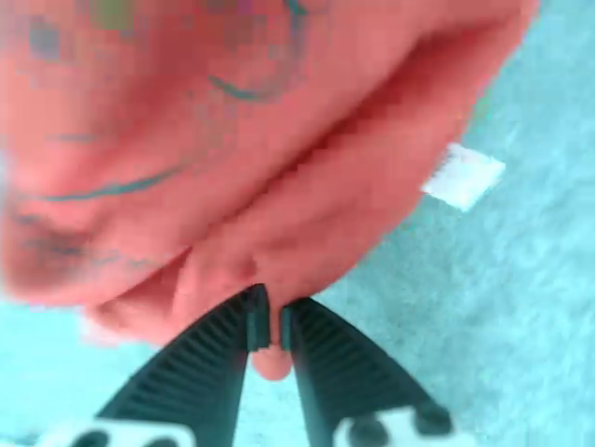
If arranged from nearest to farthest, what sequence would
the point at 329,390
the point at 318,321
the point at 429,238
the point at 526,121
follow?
the point at 329,390 < the point at 318,321 < the point at 526,121 < the point at 429,238

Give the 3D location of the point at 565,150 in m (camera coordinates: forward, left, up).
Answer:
(0.167, -0.107, 0.029)

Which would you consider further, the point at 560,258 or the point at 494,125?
the point at 560,258

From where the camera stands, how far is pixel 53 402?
22.0cm

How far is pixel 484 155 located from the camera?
0.167 m

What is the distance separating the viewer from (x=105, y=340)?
0.204 metres

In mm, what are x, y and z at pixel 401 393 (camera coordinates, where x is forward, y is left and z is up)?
(86, -21, -35)

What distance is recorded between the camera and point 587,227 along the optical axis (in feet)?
0.596

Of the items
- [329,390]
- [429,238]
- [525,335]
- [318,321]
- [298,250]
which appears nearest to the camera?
[329,390]

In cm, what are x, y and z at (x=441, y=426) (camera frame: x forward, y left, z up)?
(7.5, -2.6, -3.6)

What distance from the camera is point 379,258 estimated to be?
7.38 inches

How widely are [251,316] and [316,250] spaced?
35 millimetres

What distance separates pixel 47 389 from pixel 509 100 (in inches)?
9.98

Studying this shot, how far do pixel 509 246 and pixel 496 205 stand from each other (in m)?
0.022

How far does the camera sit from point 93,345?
0.206m

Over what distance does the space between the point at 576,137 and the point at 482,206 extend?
4.3 cm

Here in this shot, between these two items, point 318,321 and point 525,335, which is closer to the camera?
point 318,321

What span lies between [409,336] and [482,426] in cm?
7.3

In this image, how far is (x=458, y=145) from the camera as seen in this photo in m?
0.164

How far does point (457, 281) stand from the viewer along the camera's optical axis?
19.3 centimetres

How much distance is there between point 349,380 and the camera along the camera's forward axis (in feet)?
0.301

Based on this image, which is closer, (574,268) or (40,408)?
(574,268)

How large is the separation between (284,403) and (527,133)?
17.1 cm
